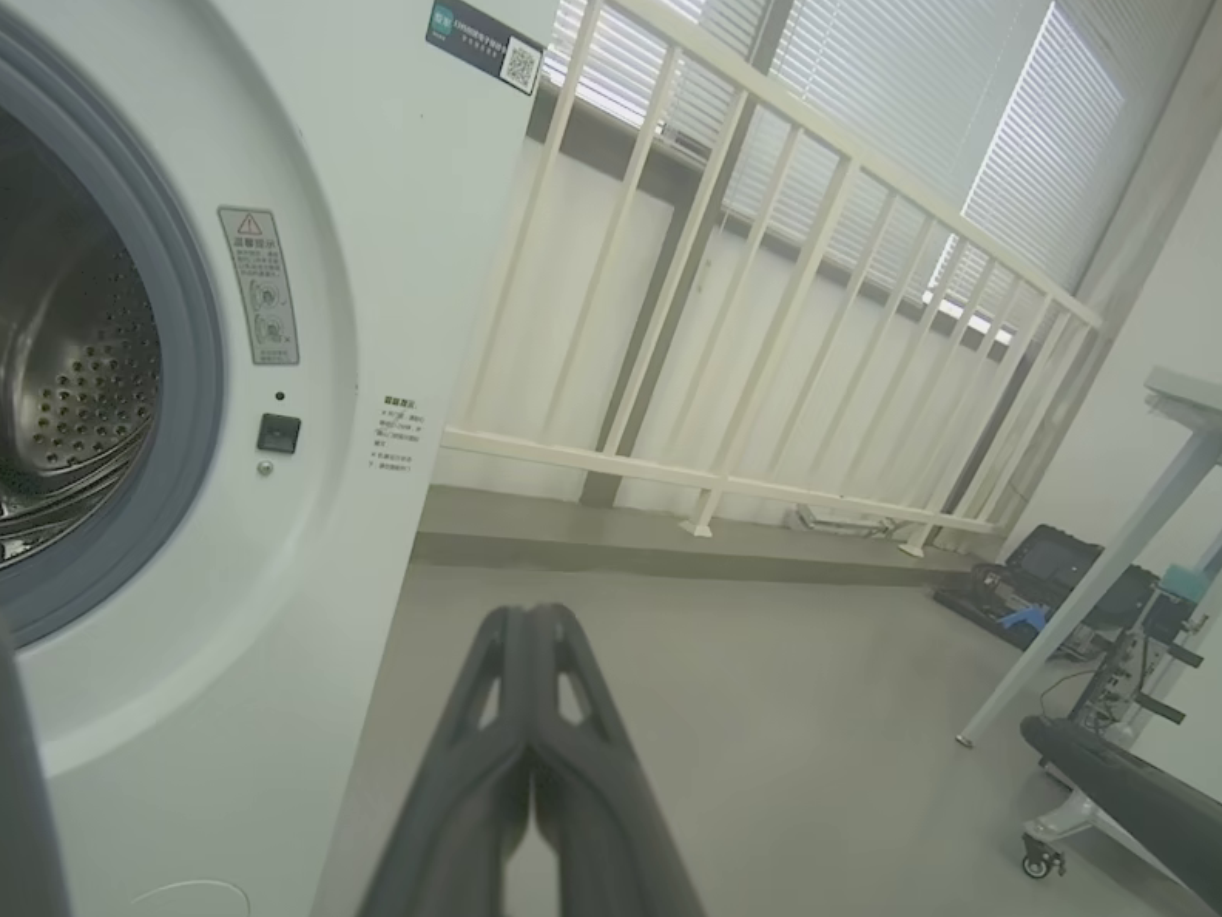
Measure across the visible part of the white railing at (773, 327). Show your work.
Actual size ≈ 84.8 cm
Endpoints: (703, 535), (842, 129)
Apparent size = √((842 − 703)² + (535 − 129)²) = 429 px
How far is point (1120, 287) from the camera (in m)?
2.13
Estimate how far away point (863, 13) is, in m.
1.40
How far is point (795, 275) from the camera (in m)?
1.51
